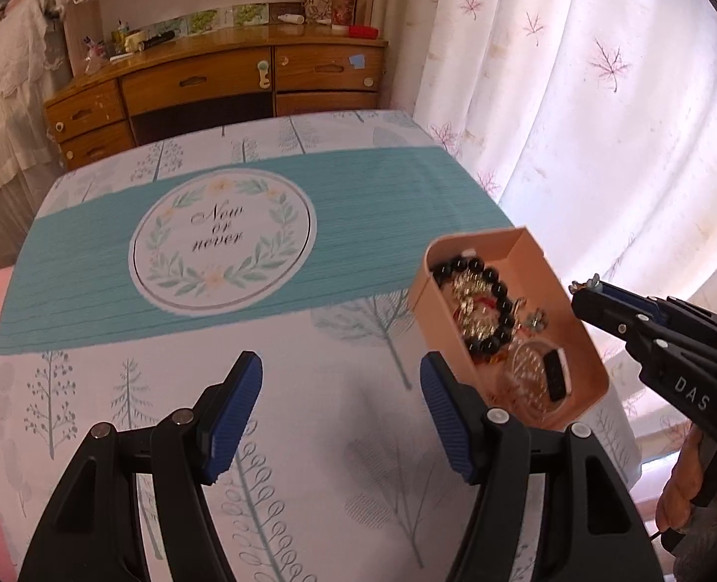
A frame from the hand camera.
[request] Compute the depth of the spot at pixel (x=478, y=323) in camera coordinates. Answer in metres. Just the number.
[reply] 0.234
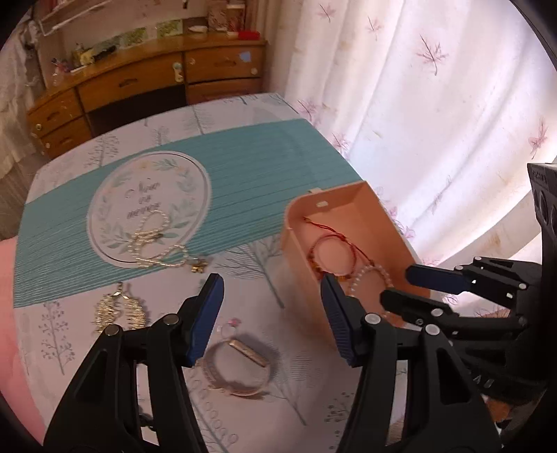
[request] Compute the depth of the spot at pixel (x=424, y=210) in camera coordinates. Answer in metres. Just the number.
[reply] 0.344
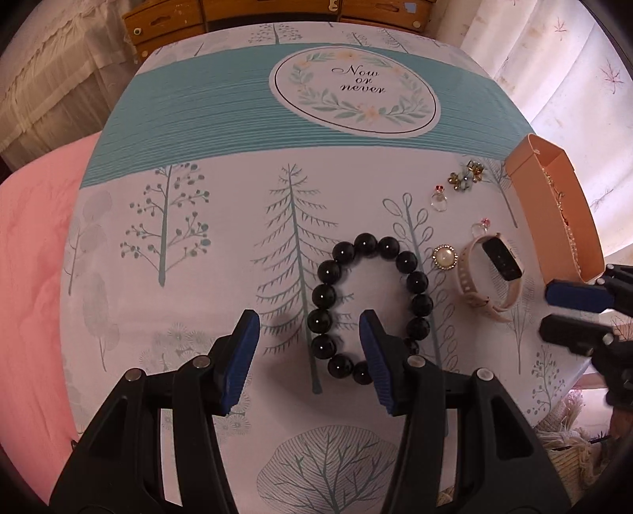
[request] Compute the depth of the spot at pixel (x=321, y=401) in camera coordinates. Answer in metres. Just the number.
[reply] 0.130
